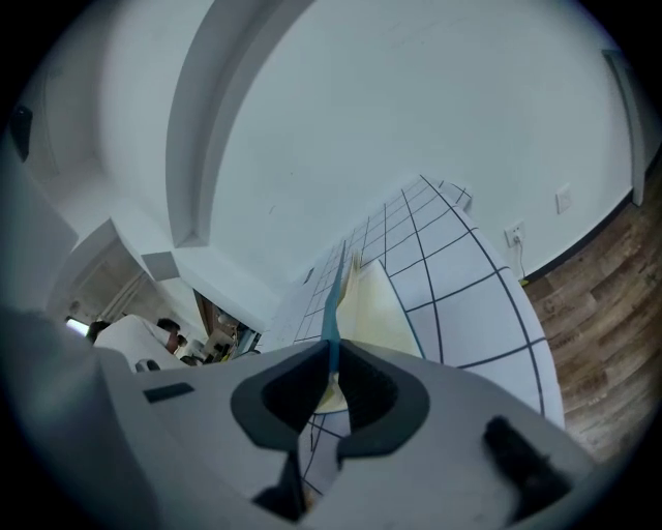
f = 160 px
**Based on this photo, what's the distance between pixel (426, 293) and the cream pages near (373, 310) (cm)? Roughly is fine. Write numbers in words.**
seven centimetres

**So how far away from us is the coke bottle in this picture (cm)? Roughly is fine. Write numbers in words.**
no coke bottle visible

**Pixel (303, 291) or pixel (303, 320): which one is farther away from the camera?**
pixel (303, 291)

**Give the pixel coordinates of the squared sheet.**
(455, 278)

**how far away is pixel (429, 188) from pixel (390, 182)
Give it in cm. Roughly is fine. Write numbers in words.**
fifteen centimetres

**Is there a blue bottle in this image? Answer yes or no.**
no

